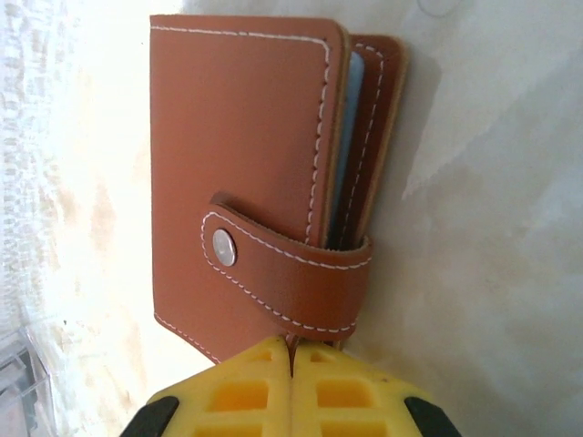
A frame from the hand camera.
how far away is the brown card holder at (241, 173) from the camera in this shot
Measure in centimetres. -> Approximately 8.6 centimetres.
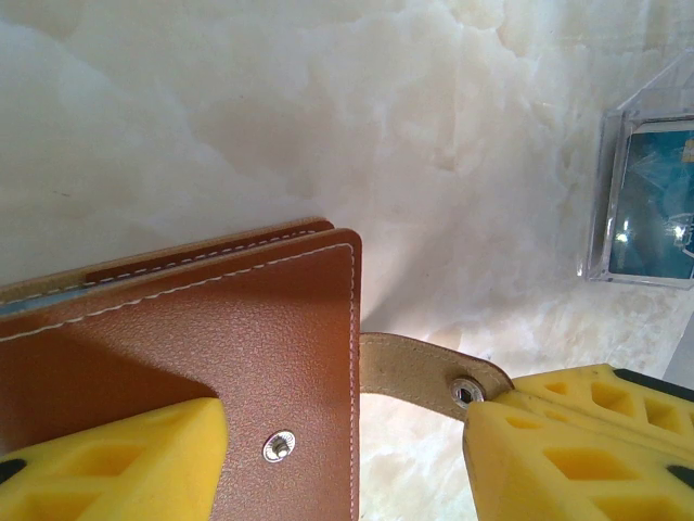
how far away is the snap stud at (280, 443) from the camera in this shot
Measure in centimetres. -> Approximately 10.7 centimetres.
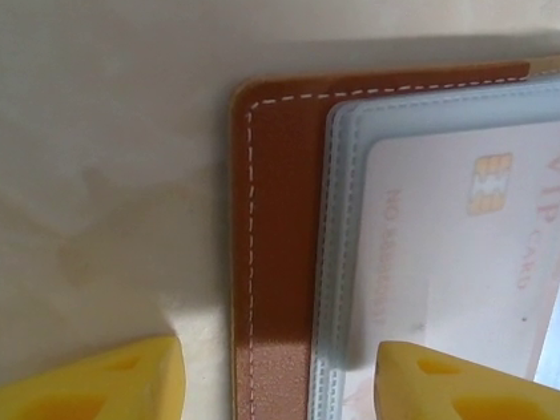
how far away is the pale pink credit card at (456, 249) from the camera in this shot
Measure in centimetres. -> Approximately 10.0 centimetres.
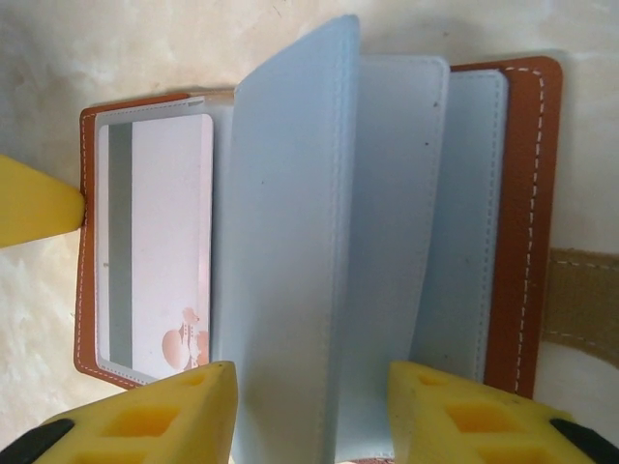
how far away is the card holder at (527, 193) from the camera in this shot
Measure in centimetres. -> Approximately 8.4 centimetres.
